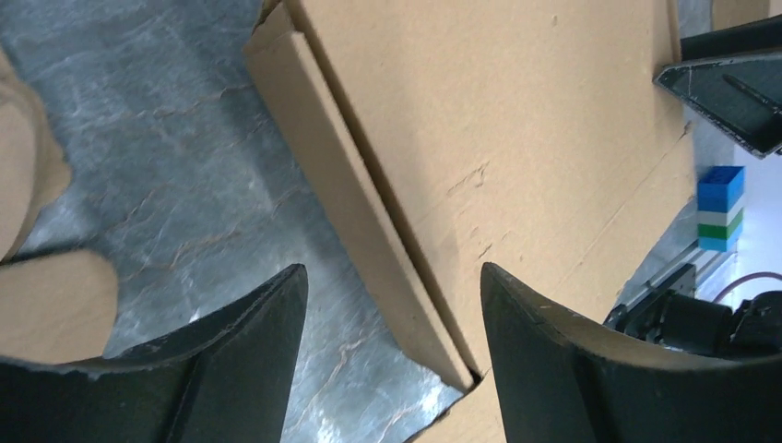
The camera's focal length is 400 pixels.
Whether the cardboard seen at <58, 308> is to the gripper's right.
no

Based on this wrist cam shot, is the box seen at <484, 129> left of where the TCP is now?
no

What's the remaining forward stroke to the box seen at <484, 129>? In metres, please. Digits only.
0.058

